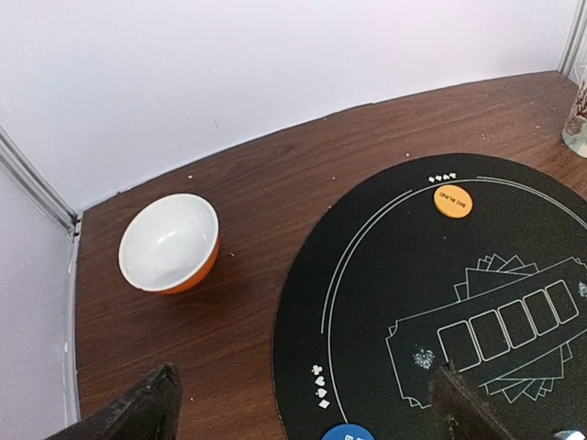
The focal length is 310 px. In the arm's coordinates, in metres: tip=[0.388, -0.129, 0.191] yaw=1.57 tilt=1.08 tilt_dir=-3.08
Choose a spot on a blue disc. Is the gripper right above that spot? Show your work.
Blue disc: at (349, 428)
Spot straight below the gripper: (330, 412)
Offset right in the picture ≈ 0.016 m
Offset up in the picture ≈ -0.015 m
Picture right, in the arm's axes = (cos(yaw), sin(yaw)) = (cos(1.57), sin(1.57)) = (0.001, 1.000)
Picture up, in the arm's axes = (-sin(yaw), cos(yaw)) = (-1.000, 0.001)
Move = offset right × picture right + offset up × picture up = 0.016 × (0.001, 1.000) + (-0.015) × (-1.000, 0.001) = (0.015, 0.016) m
Goal = tip + move = (0.388, -0.129) + (0.015, 0.016) = (0.403, -0.113) m
Length of the move = √(0.015² + 0.016²) = 0.022 m
Lined up (within 0.02 m)? 0.022 ≥ 0.02, so no
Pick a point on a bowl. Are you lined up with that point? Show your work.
Bowl: at (168, 252)
Spot straight below the gripper: (330, 412)
Offset right in the picture ≈ -0.178 m
Offset up in the picture ≈ 0.163 m
Picture right, in the arm's axes = (cos(yaw), sin(yaw)) = (cos(1.57), sin(1.57)) = (0.001, 1.000)
Picture up, in the arm's axes = (-sin(yaw), cos(yaw)) = (-1.000, 0.001)
Move = offset right × picture right + offset up × picture up = -0.178 × (0.001, 1.000) + 0.163 × (-1.000, 0.001) = (-0.163, -0.178) m
Goal = tip + move = (0.388, -0.129) + (-0.163, -0.178) = (0.225, -0.307) m
Length of the move = √((-0.163)² + (-0.178)²) = 0.241 m
Lined up (within 0.02 m)? 0.241 ≥ 0.02, so no
